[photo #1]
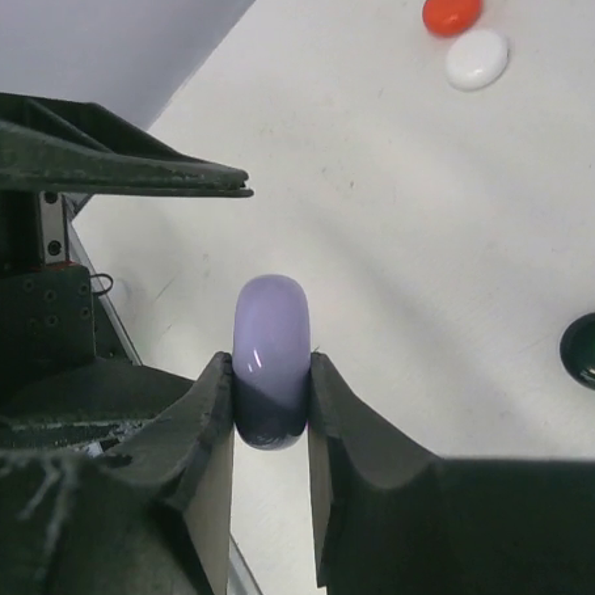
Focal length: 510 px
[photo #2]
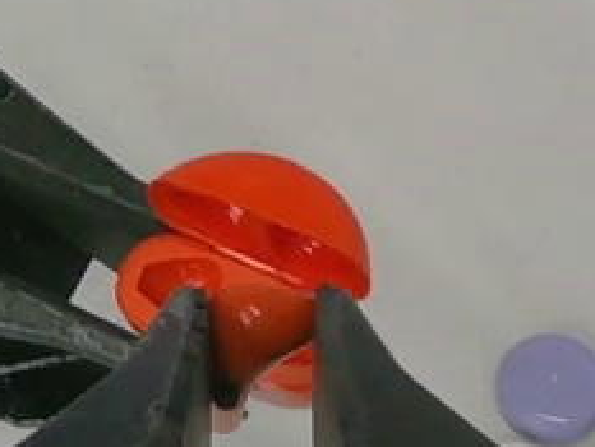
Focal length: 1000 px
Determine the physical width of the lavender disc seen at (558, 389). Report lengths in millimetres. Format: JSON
{"result_mm": 48}
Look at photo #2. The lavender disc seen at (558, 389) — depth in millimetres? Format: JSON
{"result_mm": 431}
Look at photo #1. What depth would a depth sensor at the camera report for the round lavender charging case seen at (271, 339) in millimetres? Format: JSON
{"result_mm": 125}
